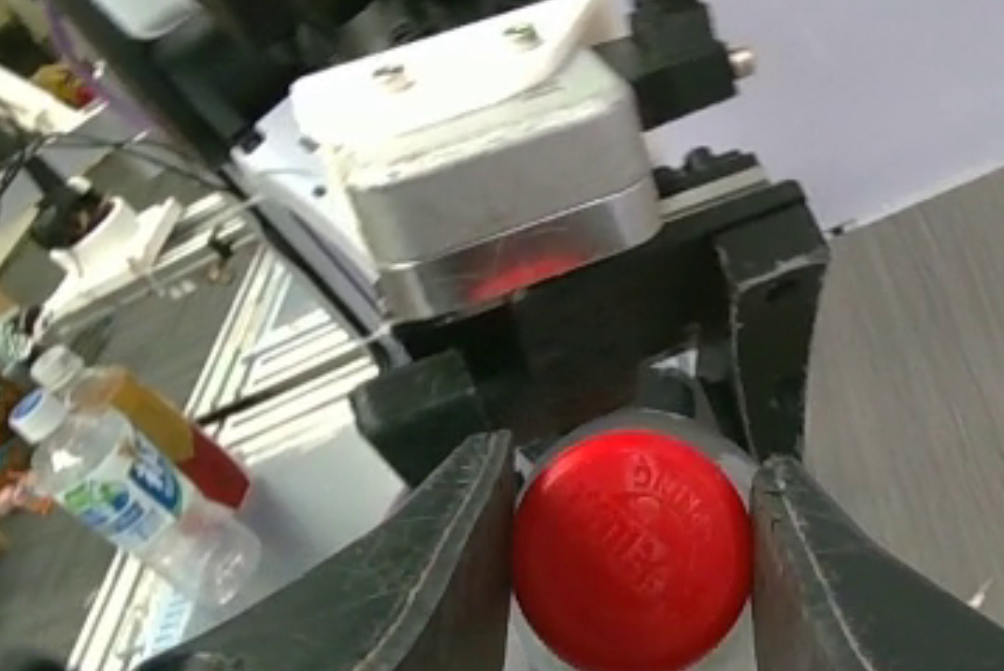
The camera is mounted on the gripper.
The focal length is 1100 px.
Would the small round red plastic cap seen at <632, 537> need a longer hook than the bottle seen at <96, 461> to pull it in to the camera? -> no
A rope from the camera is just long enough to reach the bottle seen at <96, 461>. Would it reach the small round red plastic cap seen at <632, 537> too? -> yes
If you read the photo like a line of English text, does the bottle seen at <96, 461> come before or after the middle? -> before
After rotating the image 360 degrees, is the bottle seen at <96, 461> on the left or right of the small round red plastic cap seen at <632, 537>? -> left
